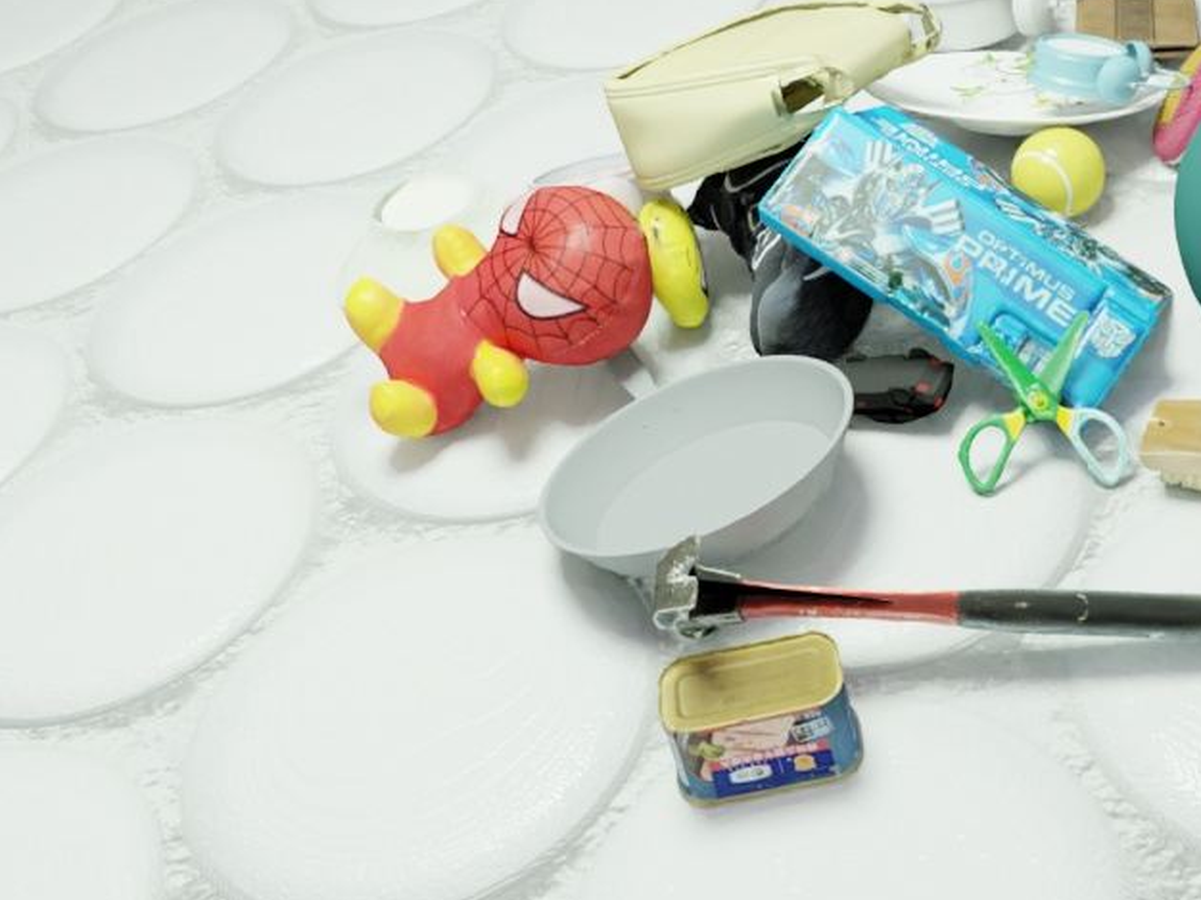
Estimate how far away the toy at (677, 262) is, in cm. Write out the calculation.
Endpoints: (660, 197), (688, 329)
Physical size ≈ 9.4 cm
Size in the image = √((688 - 660)² + (329 - 197)²) = 135 px
Focal length ≈ 1760 px
Distance = focal length · physical size / size in the image = 1760 · 9.4 / 135 = 122.5 cm
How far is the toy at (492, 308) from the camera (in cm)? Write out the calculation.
Endpoints: (372, 393), (651, 265)
Physical size ≈ 20.6 cm
Size in the image = √((651 - 372)² + (393 - 265)²) = 307 px
Distance = focal length · physical size / size in the image = 1760 · 20.6 / 307 = 118.1 cm
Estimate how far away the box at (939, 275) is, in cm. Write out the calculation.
Endpoints: (801, 150), (1130, 366)
Physical size ≈ 25.1 cm
Size in the image = √((1130 - 801)² + (366 - 150)²) = 394 px
Distance = focal length · physical size / size in the image = 1760 · 25.1 / 394 = 112.1 cm
